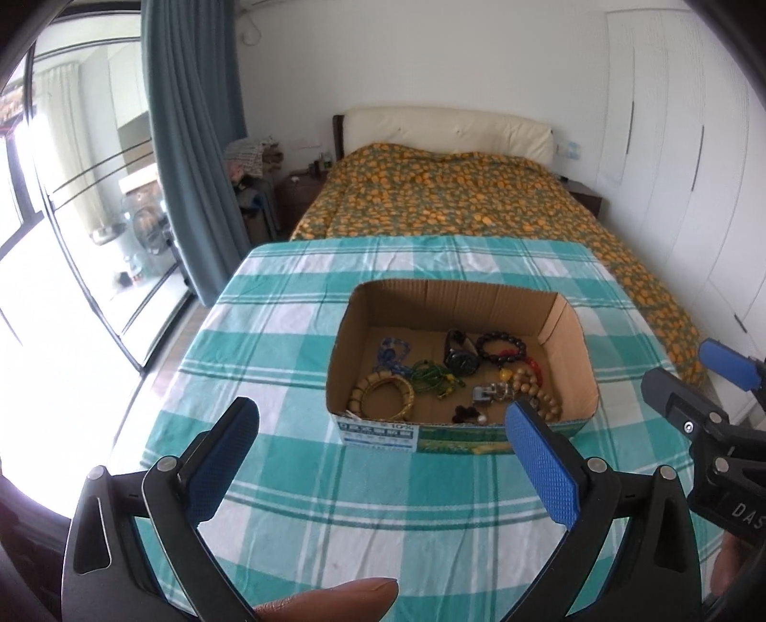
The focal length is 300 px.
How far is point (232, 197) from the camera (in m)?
1.608
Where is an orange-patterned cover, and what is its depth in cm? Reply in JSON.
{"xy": [384, 188], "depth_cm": 171.4}
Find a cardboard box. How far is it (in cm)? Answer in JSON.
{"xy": [416, 312], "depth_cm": 42.4}
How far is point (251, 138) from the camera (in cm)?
201.8
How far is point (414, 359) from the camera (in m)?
0.407
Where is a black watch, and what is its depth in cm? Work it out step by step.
Location: (461, 359)
Endpoints: (445, 340), (476, 371)
Apparent size = sqrt((476 - 445)^2 + (371 - 340)^2) = 44 px
Physical size: about 5.9 cm
Depth = focal length * physical size / apparent size = 300 * 5.9 / 44 = 40.2 cm
